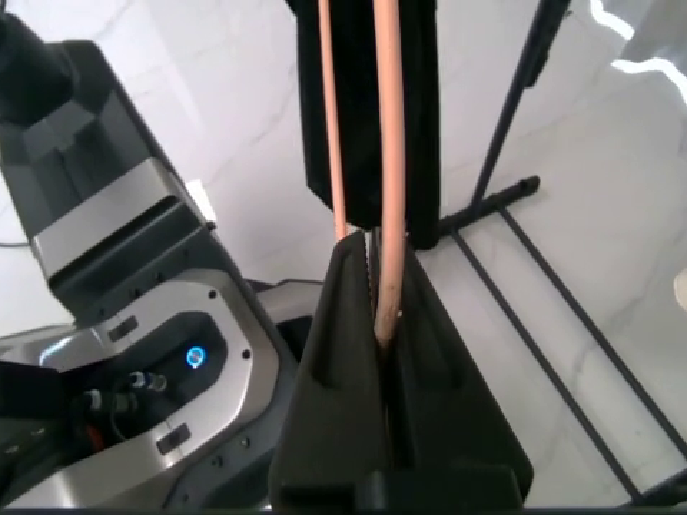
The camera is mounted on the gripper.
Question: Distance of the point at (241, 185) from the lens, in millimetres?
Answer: I'd say 1272 mm.

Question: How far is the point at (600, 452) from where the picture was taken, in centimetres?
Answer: Maybe 96.2 cm.

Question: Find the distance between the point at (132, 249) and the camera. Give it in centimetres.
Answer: I'd estimate 42.7 cm.

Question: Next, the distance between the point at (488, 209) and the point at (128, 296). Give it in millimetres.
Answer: That's roughly 970 mm.

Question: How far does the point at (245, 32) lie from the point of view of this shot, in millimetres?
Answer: It's 1488 mm away.

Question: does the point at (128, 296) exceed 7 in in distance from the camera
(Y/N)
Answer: Y

